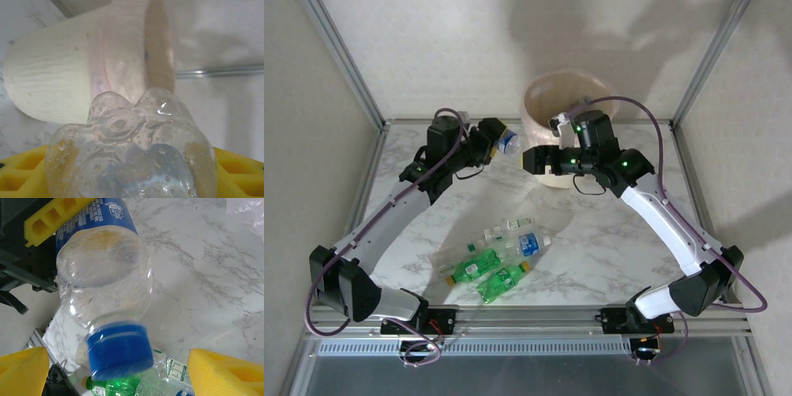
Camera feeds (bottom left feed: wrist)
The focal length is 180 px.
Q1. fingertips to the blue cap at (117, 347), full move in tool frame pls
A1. Left 0.0 cm, up 0.8 cm, back 0.3 cm

